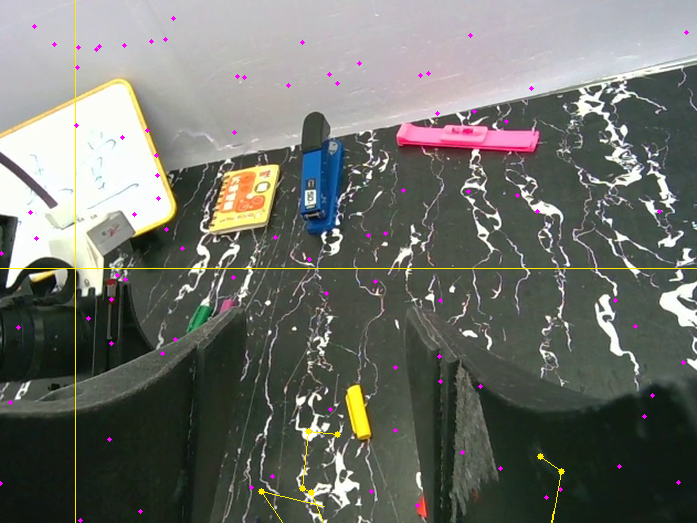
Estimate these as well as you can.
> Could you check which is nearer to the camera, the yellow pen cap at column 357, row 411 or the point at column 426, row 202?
the yellow pen cap at column 357, row 411
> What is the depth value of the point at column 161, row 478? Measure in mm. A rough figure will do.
76 millimetres
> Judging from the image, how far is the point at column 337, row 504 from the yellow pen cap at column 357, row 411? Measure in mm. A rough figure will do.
68 millimetres
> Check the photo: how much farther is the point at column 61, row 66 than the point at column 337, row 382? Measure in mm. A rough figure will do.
206 millimetres
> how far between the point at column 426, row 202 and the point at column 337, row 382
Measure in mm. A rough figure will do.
212 millimetres
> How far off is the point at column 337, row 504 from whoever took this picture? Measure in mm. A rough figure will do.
318 millimetres
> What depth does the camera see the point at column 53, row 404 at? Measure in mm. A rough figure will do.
63 millimetres
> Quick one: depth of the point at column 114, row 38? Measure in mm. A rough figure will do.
543 millimetres
